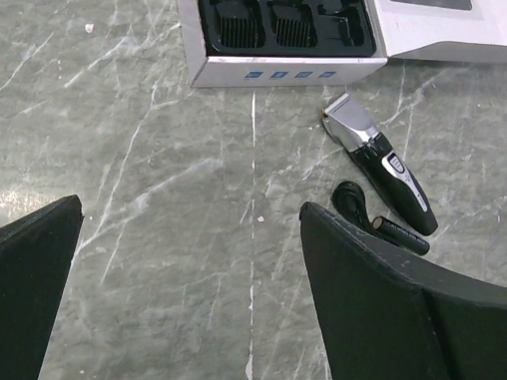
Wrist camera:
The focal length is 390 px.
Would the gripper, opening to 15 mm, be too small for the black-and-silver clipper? yes
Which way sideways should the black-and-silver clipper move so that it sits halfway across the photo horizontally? left
